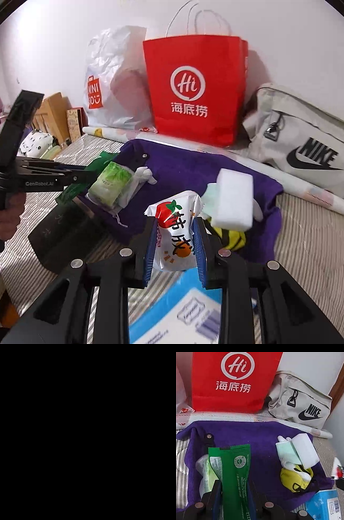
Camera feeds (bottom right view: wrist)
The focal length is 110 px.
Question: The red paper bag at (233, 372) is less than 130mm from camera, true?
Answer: Nope.

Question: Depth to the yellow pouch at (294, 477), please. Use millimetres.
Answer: 225mm.

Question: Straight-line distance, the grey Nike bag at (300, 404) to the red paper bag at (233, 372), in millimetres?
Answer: 246mm.

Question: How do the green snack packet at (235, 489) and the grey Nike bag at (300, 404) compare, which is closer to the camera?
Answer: The green snack packet.

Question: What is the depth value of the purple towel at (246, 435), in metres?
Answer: 0.287m.

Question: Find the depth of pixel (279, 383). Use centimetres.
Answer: 36.2cm.

